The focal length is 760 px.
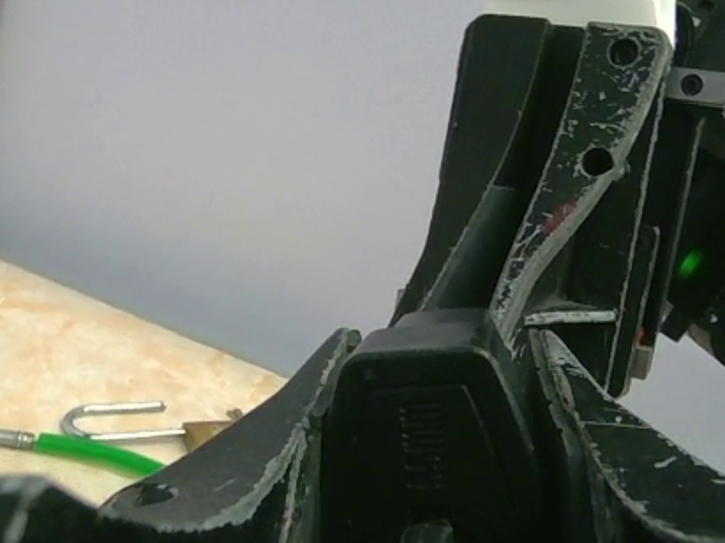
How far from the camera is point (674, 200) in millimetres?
203

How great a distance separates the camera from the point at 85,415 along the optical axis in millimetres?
588

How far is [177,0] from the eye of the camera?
735 mm

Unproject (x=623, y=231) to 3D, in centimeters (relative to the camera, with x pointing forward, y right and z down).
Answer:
(18.9, 6.7, -1.0)

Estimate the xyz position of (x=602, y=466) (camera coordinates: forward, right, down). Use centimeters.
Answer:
(8.0, 2.6, 2.1)

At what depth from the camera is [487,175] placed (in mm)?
187

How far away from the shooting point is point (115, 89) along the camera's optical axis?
0.779 m

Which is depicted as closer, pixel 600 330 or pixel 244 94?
pixel 600 330

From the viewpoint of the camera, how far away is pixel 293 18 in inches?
27.89

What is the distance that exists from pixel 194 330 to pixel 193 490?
2.519 feet

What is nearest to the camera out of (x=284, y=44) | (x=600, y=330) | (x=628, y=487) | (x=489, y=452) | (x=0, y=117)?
(x=628, y=487)

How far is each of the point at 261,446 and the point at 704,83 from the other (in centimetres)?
16.7

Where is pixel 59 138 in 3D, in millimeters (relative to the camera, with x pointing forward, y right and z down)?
(813, -309, -138)

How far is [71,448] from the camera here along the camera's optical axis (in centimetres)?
53.5

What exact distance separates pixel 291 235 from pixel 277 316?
0.088 meters

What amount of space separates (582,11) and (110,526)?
208mm

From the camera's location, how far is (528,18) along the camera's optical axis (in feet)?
0.661

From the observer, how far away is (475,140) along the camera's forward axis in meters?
0.195

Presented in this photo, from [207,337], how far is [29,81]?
12.44 inches

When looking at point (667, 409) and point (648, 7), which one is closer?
point (648, 7)

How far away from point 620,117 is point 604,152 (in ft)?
0.033

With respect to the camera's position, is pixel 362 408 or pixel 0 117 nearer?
pixel 362 408

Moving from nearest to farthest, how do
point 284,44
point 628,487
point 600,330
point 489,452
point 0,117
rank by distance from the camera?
point 628,487, point 489,452, point 600,330, point 284,44, point 0,117
